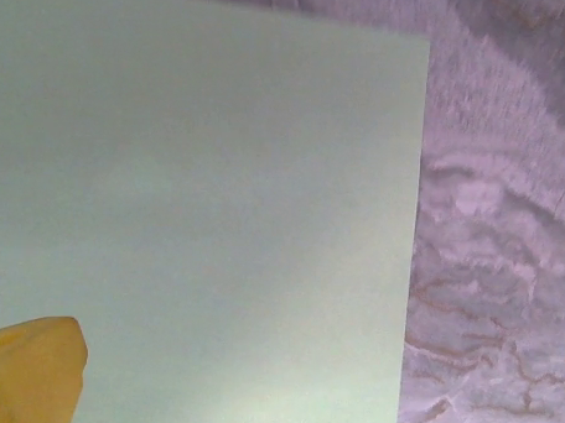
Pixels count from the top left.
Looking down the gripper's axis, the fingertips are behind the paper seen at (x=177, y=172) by 7 centimeters.
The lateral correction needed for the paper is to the left.
